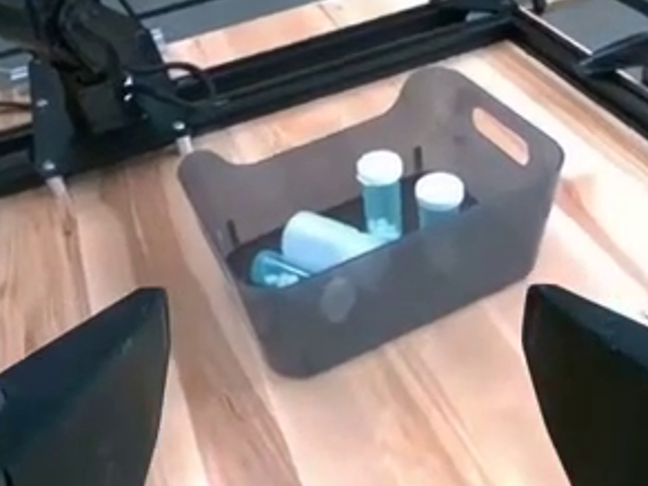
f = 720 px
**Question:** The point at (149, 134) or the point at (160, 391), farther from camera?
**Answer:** the point at (149, 134)

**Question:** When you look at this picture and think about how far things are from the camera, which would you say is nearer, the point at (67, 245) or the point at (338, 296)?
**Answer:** the point at (338, 296)

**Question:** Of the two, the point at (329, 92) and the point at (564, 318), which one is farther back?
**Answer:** the point at (329, 92)

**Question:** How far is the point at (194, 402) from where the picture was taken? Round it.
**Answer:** roughly 0.40 m

